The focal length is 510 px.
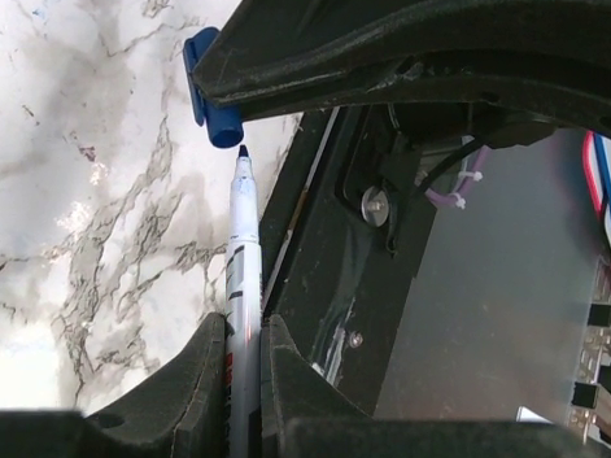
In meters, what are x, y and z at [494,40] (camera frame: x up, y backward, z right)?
(0.041, -0.117, 0.041)

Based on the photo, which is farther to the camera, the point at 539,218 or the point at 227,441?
the point at 539,218

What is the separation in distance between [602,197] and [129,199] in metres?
0.627

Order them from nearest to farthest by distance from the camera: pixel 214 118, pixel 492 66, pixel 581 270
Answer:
pixel 492 66 → pixel 214 118 → pixel 581 270

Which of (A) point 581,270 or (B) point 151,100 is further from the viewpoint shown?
(A) point 581,270

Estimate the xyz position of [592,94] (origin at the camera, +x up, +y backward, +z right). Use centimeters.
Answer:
(3.1, -12.2, 6.5)

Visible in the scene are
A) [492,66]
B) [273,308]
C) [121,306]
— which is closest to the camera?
[492,66]

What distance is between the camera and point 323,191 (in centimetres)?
35.1

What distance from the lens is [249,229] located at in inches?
5.57

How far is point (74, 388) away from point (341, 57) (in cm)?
19.3

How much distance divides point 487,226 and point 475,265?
0.140 feet

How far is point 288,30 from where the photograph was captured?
143 mm

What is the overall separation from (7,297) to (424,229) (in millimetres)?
317

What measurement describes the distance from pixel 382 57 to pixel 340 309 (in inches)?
9.71

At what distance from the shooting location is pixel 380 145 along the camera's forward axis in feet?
1.250

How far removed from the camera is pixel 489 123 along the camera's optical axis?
1.056 ft

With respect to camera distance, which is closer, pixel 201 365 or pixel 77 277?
pixel 201 365

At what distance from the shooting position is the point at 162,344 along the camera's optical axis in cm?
26.2

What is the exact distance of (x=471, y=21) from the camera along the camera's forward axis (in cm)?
11.3

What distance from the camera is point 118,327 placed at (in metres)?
0.245

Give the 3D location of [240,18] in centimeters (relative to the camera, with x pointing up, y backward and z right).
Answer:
(6.2, -15.2, -1.9)

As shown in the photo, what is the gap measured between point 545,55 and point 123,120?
0.195m

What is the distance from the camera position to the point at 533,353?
57.6 centimetres
